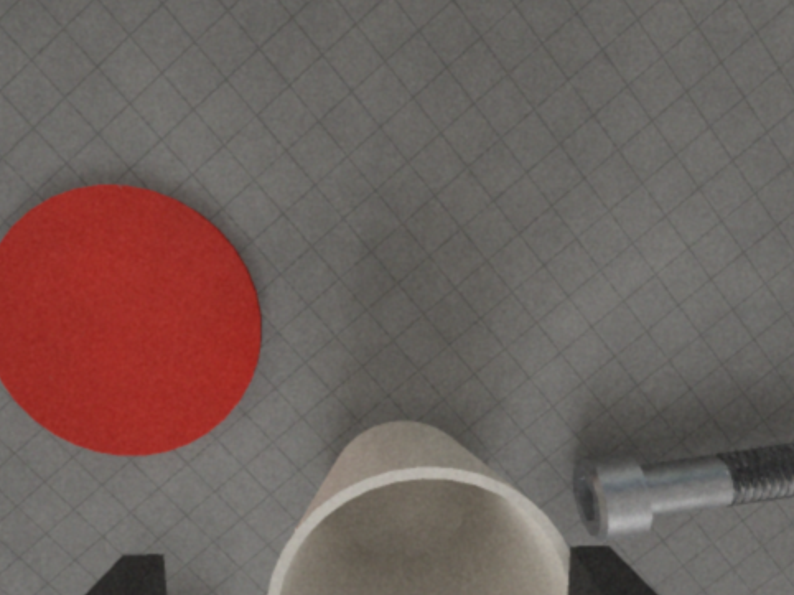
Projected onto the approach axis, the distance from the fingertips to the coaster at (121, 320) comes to 77 millimeters.
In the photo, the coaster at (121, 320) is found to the left of the gripper.
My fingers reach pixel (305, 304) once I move 23 millimeters to the left, 61 millimeters up and 82 millimeters forward.
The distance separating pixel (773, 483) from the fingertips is 159 millimeters.
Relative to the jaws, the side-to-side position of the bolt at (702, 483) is 120 millimeters to the right.
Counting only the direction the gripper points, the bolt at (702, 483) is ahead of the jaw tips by 60 millimeters.
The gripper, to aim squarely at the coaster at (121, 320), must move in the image up.
